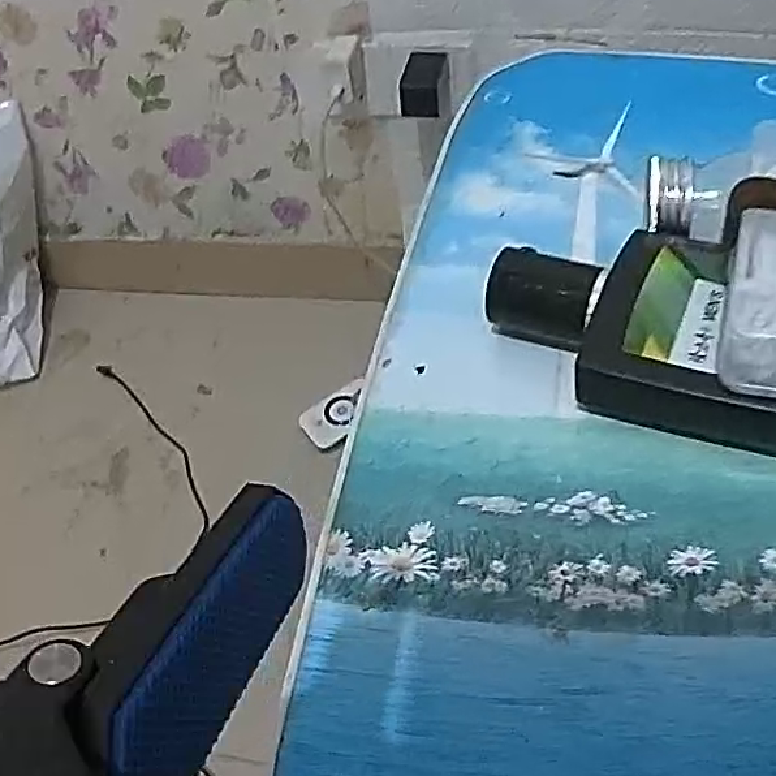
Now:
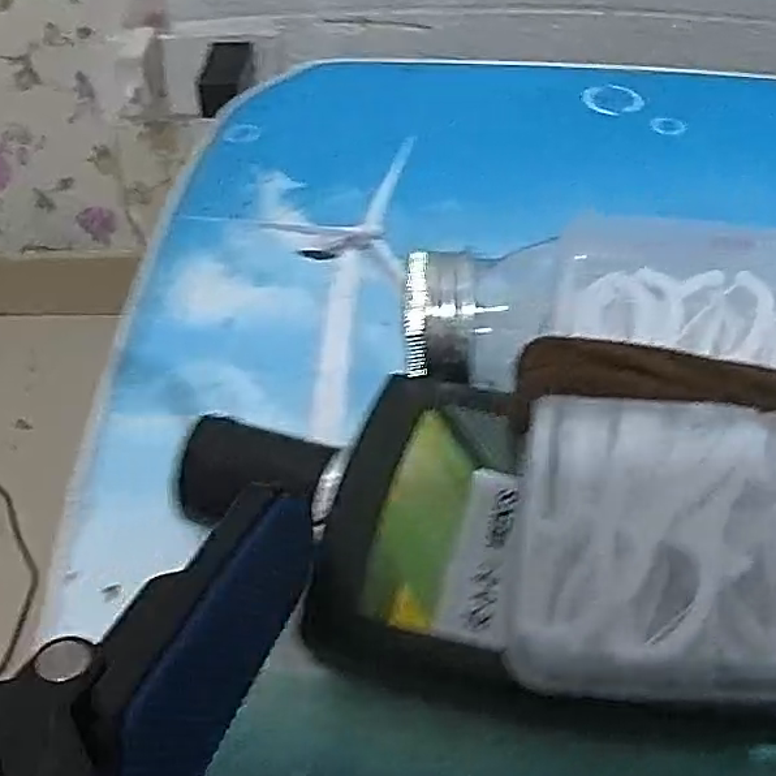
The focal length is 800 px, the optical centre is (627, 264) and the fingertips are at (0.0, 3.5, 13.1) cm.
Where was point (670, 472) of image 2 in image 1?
out of view
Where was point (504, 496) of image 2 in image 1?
[714, 294]
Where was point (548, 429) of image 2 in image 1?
[748, 230]
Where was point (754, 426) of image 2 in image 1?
out of view
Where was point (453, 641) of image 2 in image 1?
[682, 367]
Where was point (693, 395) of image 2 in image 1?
out of view
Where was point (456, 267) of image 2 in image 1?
[680, 167]
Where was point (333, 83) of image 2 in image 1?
[559, 65]
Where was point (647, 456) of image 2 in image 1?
out of view
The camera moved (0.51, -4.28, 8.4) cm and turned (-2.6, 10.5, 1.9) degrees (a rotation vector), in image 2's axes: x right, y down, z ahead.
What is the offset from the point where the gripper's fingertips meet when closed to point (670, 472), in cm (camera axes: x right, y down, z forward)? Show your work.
Same point in image 1: out of view, so can't triangulate
Estimated depth ~ 11.1 cm
Right of the camera = (x - centre x) * depth / focal length = (670 - 627) * 11.1 / 800 = 0.6 cm
Down from the camera = (y - centre y) * depth / focal length = (472 - 264) * 11.1 / 800 = 2.9 cm
From the fingertips = (right, down, depth) - fingertips = (0.6, 2.9, 11.1) - (0.0, 3.5, 13.1) = (0.6, -0.6, -2.0) cm
Between the fingers? maybe
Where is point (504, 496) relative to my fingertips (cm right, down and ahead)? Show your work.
Same point in image 1: (714, 294)
Lens distortion: small
Without the rotation = (714, 294) rotated by (2.6, -10.5, -1.9) degrees = (567, 257)
Disparity in y = 257 - 496 = -239 px
Pixels from centre = 257 - 264 = -7 px
Depth = (focal length * move down - pixels from centre * move ahead) / disparity = (800 * (-4.28) - (-7) * 8.4) / (-239) = (-3424 - (-58.8)) / (-239) = -3365.2 / (-239) = 14.1 cm
Right of the camera ~ -2.3 cm
Down from the camera ~ 4.3 cm
From the fingertips = (right, down, depth) - fingertips = (-2.3, 4.3, 14.1) - (0.0, 3.5, 13.1) = (-2.3, 0.8, 1.0) cm
Between the fingers? maybe
